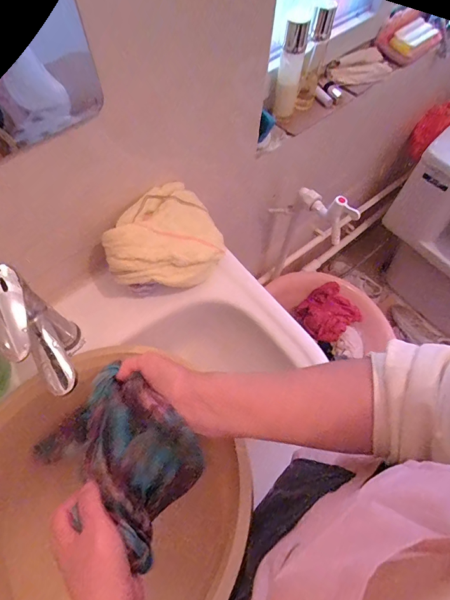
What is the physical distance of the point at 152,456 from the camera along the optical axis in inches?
13.49

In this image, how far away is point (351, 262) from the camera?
1497mm

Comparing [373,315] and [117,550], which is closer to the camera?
[117,550]

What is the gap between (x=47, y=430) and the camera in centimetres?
54.3

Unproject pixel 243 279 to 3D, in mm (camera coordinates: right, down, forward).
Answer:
(30, -33, 589)

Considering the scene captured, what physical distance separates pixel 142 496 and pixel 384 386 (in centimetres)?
24.1

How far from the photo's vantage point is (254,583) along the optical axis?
11.06 inches

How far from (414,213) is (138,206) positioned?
3.760ft

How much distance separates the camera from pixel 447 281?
127.8 cm

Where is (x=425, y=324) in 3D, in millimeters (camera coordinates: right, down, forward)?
(836, 102, 1503)

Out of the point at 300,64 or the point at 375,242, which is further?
the point at 375,242

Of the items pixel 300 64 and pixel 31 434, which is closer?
pixel 31 434

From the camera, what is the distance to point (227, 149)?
884 mm

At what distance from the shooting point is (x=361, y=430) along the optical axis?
0.303 metres

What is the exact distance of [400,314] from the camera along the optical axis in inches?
59.40

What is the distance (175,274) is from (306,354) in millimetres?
235

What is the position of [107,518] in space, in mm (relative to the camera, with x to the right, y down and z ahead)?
(-101, 188, 310)

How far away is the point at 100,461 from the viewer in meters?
0.345

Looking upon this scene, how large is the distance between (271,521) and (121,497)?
14.3 centimetres

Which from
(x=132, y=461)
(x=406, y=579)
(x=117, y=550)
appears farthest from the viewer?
(x=132, y=461)

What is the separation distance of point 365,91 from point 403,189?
50.6 cm

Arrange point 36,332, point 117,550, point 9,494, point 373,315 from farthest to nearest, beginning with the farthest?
point 373,315 > point 9,494 > point 36,332 > point 117,550

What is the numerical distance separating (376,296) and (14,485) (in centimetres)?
147.8
